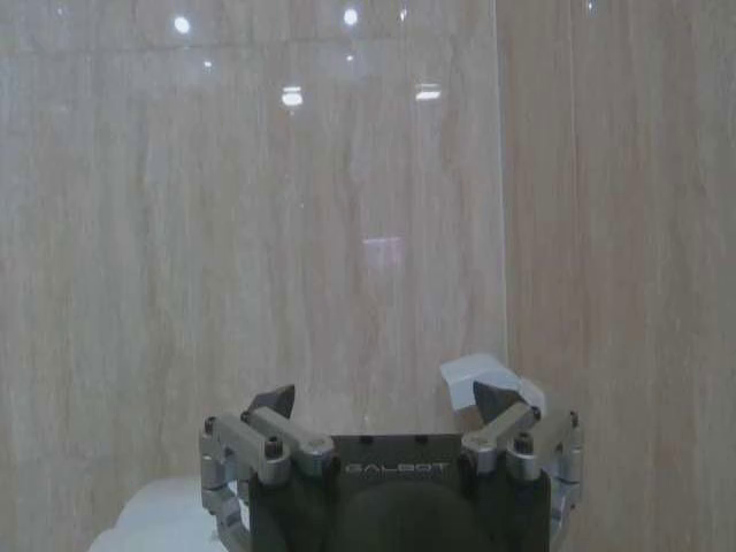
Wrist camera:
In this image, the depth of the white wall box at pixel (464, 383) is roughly 22.8 in.
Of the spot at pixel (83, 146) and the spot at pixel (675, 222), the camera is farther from the spot at pixel (83, 146).
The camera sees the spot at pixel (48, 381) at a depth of 27.3 in.
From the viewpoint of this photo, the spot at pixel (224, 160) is 27.4 in away.
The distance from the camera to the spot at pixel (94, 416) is 27.4 in.
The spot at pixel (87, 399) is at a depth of 27.4 in.
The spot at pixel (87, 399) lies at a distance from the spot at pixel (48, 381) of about 3.1 in.
